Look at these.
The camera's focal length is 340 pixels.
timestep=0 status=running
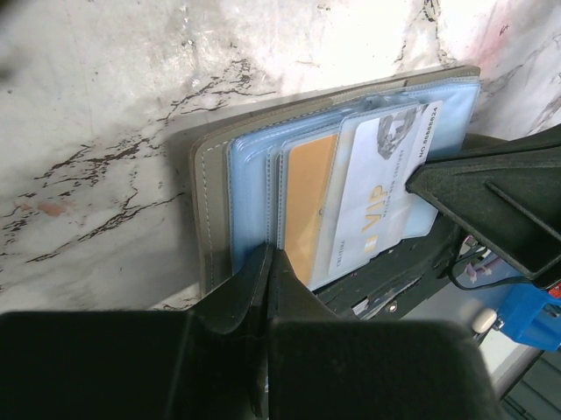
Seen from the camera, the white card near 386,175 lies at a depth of 15.8 cm.
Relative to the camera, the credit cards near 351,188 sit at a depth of 14.8 cm.
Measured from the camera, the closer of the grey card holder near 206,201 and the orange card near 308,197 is the grey card holder.
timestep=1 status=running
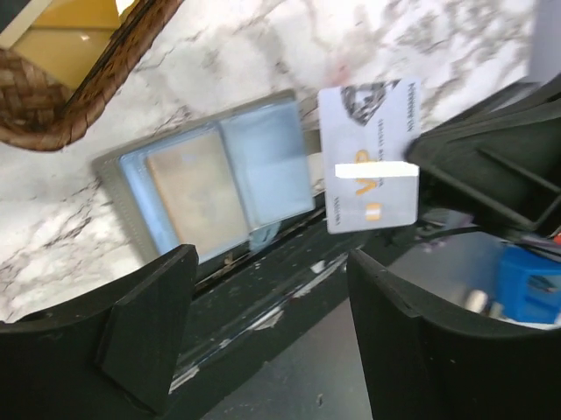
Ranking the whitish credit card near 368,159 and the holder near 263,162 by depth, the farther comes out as the holder.
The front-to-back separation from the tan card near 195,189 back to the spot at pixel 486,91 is 24.5 cm.
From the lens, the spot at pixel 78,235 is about 21.8 cm away.
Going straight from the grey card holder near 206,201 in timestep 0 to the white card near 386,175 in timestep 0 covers 8.7 cm.
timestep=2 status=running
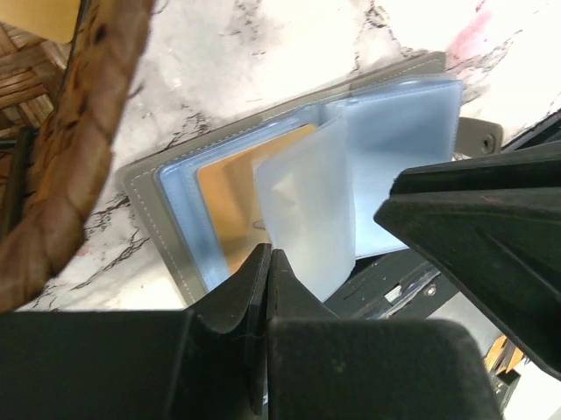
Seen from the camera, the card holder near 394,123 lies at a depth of 16.1 cm.
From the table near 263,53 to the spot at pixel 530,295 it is 12.6 cm.
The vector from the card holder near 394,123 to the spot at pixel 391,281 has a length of 14.7 cm.
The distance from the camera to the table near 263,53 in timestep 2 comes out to 12.9 cm.
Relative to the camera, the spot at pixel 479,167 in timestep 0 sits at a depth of 16.2 cm.
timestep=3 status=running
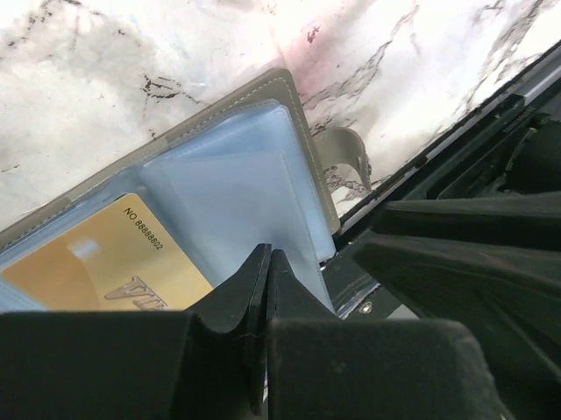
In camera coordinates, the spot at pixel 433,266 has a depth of 9.4 cm.
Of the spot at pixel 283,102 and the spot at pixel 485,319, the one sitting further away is the spot at pixel 283,102.
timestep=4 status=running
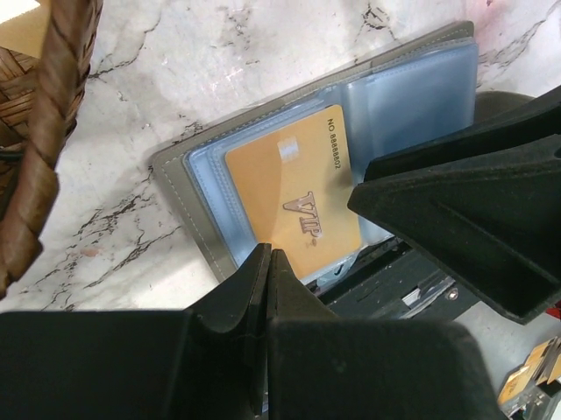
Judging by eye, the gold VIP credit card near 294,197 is 15.7 cm from the camera.
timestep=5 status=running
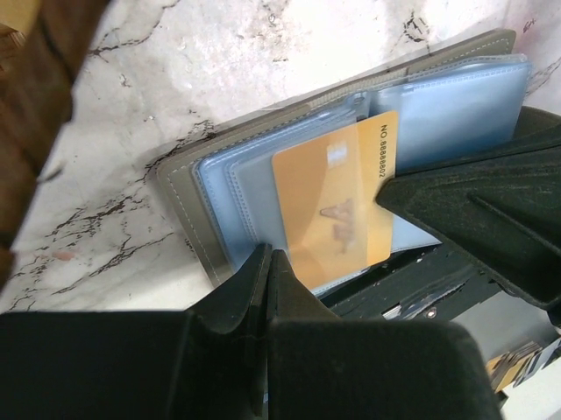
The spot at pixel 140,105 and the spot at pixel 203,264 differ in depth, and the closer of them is the spot at pixel 140,105.
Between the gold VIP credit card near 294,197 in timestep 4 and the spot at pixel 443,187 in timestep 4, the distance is 6.2 cm.
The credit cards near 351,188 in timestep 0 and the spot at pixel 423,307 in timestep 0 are 27.6 cm apart.
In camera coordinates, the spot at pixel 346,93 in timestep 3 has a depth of 17.3 cm.
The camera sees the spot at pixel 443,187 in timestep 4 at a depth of 12.7 cm.
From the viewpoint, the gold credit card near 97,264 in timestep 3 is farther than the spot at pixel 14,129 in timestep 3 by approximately 2.6 cm.
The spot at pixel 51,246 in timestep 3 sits 12.4 cm from the camera.
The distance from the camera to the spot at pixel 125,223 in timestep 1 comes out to 23.4 cm.
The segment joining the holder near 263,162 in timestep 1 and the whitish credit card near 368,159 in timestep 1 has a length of 9.8 cm.
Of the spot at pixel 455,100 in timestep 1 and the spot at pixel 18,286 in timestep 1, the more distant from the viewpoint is the spot at pixel 455,100 in timestep 1.
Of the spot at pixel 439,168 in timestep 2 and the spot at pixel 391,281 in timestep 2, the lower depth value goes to the spot at pixel 439,168 in timestep 2.
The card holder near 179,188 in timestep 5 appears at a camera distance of 12.0 cm.
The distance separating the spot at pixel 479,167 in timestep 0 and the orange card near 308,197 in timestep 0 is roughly 8.8 cm.
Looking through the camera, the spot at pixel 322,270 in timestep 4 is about 19.0 cm away.
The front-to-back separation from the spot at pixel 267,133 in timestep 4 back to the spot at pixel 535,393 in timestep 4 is 43.3 cm.
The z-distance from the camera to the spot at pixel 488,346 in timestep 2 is 49.9 cm.
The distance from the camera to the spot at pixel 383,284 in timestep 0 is 27.5 cm.
